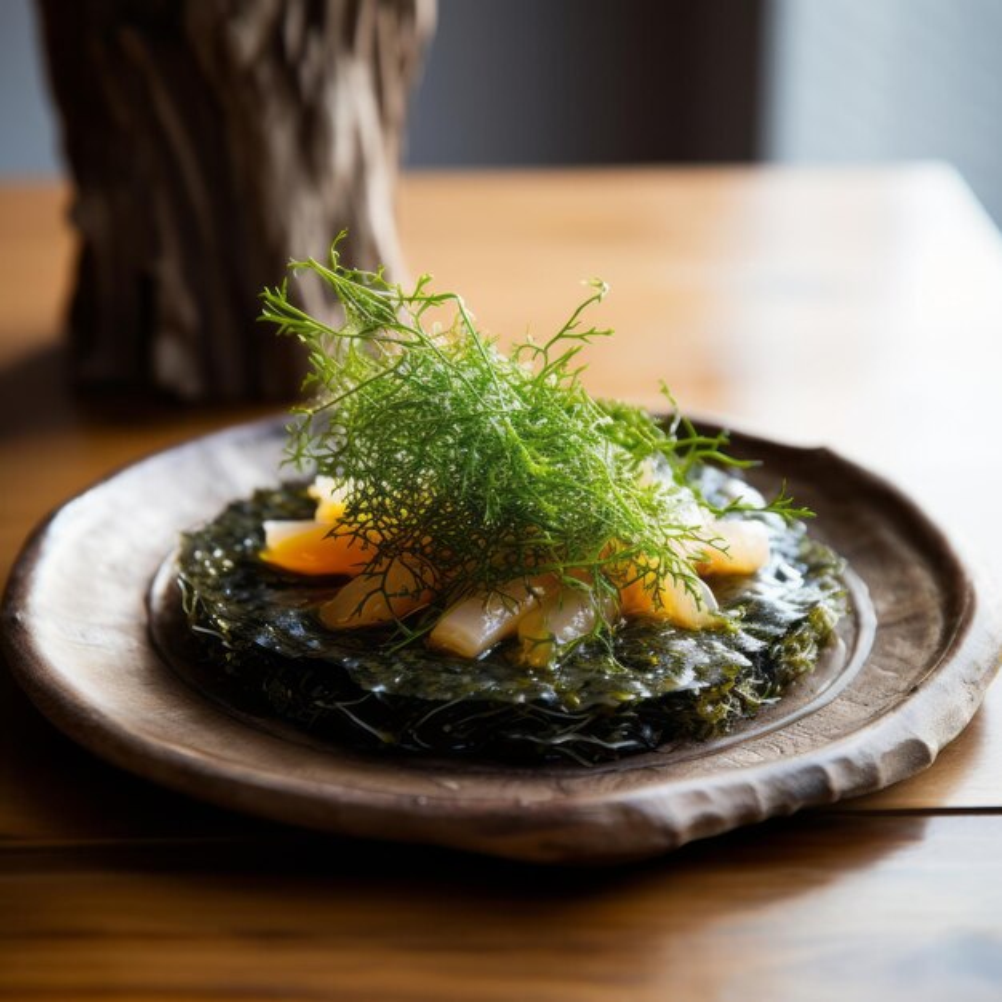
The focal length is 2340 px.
distance from camera to the yellow citrus segment seen at (312, 549) (centimeters):
54
point (815, 487) behind point (279, 754) (depth) (centimeters):
13
camera depth of the dill sprig seen at (488, 445) (centimeters):
51
measured depth of the green seaweed seen at (495, 684) (centimeters):
48
